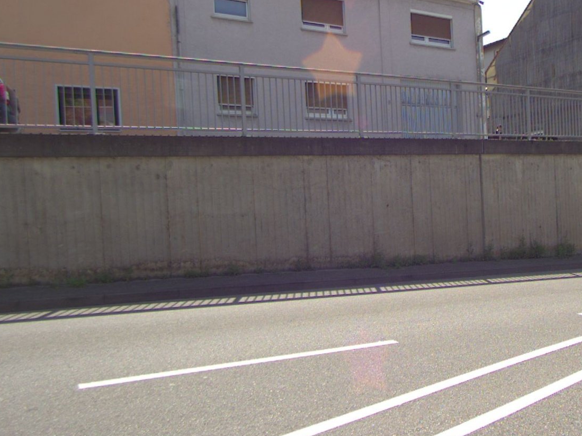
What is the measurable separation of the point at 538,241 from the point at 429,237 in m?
3.45

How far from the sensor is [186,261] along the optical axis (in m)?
9.35

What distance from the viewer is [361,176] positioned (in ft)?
34.6

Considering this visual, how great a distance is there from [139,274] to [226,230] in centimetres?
157

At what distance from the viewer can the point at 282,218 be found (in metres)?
9.97

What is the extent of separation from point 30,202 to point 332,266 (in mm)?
5093

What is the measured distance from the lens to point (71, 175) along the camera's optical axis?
8694 mm

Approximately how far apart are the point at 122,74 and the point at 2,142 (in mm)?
8100

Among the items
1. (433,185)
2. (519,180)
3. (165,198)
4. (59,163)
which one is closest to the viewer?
(59,163)

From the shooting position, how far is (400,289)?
8.31m

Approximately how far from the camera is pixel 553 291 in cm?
780

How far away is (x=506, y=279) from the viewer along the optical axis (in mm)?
9112

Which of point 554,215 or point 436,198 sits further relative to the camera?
point 554,215

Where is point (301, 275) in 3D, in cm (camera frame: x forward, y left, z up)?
(907, -20, -95)

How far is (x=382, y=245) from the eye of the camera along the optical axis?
10.8 meters

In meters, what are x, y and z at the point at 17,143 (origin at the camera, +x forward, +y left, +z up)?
(8.33, 3.95, 1.07)

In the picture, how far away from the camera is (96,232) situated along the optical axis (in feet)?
28.9

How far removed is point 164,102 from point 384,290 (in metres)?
10.6

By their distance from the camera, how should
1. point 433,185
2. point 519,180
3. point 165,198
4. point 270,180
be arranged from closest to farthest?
point 165,198, point 270,180, point 433,185, point 519,180

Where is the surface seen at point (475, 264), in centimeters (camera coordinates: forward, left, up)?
(1036, -380, -93)

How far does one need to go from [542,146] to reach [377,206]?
504cm

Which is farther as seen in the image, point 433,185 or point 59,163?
point 433,185
